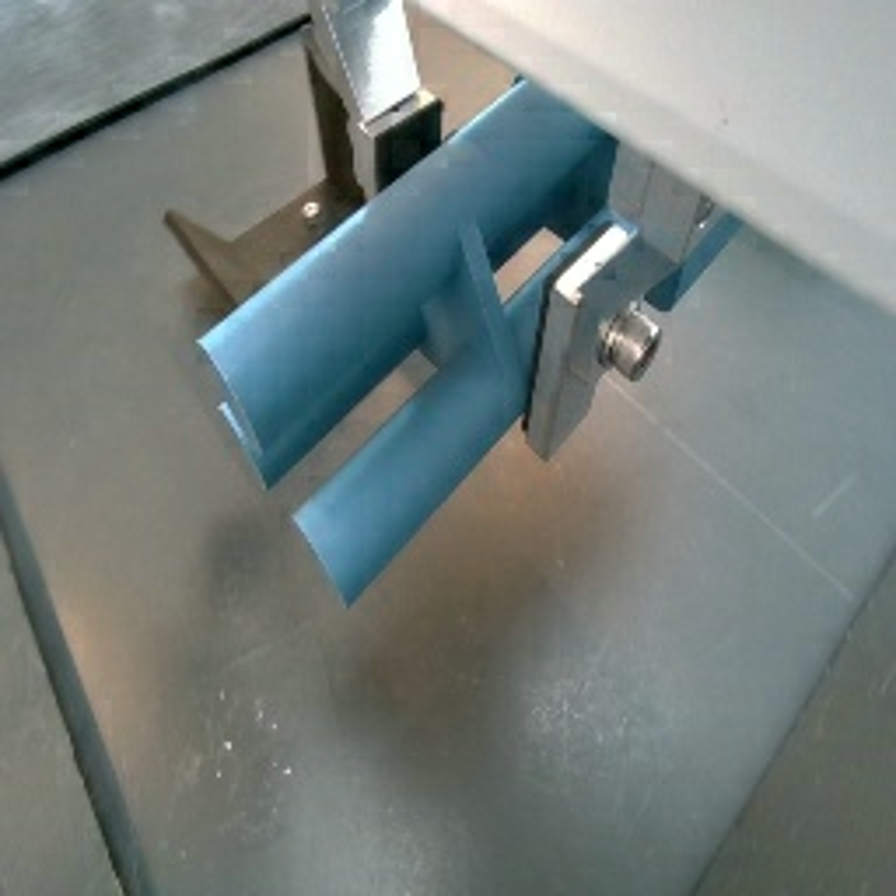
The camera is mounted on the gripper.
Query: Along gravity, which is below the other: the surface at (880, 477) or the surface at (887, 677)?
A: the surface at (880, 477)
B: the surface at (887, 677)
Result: A
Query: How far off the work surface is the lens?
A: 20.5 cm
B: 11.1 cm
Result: A
